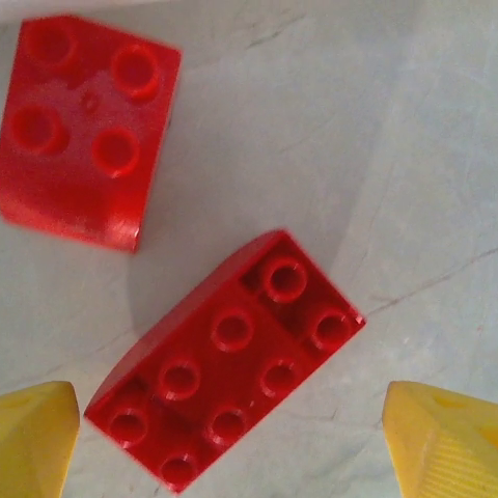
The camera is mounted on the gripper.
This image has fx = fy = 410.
A cursor meant for the four-stud brick located at (x=89, y=129) was placed on the eight-stud brick located at (x=229, y=358) by mistake. Which direction, as seen in this photo, corrects it: left or right?

left

To give the eight-stud brick located at (x=229, y=358) more sideways clearance from the four-stud brick located at (x=89, y=129), which way should the eight-stud brick located at (x=229, y=358) be slid in the image, right or left?

right

